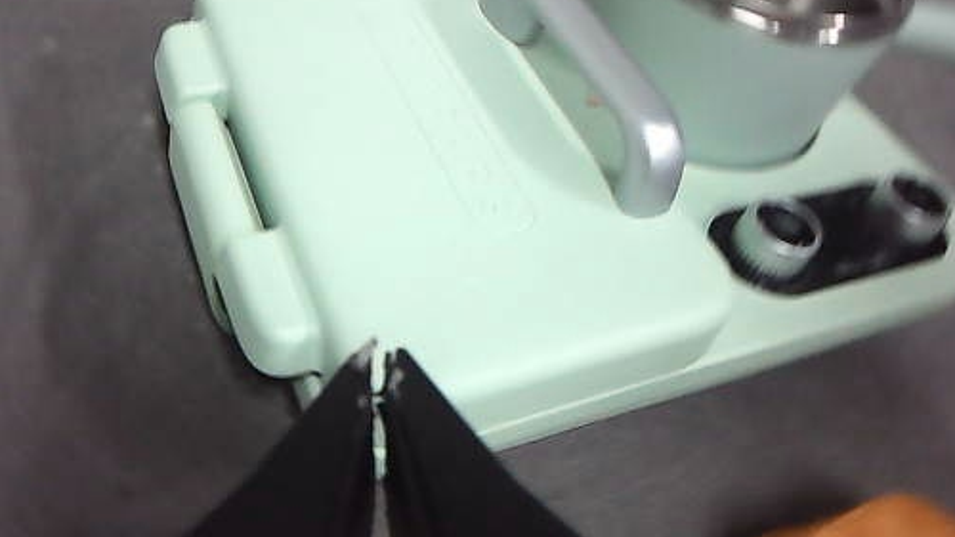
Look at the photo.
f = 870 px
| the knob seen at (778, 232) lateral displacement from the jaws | Right: 6.8 inches. |
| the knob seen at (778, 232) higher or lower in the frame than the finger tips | Higher. |
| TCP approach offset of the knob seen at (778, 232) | 9.6 inches. |
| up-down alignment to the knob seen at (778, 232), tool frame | Down: 3.5 inches. |
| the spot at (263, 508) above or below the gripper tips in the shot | Below. |
